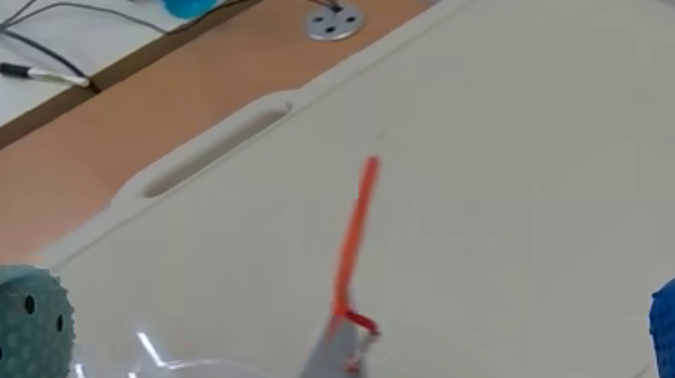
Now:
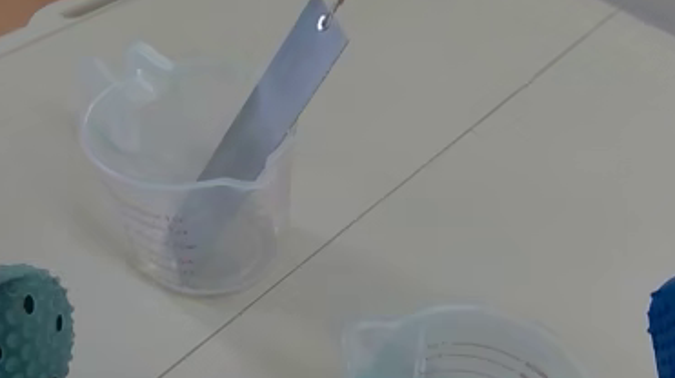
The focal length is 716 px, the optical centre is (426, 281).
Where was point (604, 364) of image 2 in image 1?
out of view
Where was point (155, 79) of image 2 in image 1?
out of view
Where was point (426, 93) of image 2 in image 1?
[601, 285]
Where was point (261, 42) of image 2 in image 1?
[375, 212]
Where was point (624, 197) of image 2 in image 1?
out of view
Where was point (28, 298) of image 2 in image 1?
on the gripper
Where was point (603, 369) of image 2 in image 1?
out of view
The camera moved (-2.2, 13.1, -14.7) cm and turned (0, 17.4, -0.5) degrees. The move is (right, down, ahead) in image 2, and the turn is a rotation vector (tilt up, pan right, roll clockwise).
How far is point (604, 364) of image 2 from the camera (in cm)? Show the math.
Same point in image 1: out of view, so can't triangulate
Estimated depth ≈ 37.3 cm
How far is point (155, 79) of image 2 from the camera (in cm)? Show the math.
Same point in image 1: out of view, so can't triangulate
Estimated depth ≈ 34.5 cm
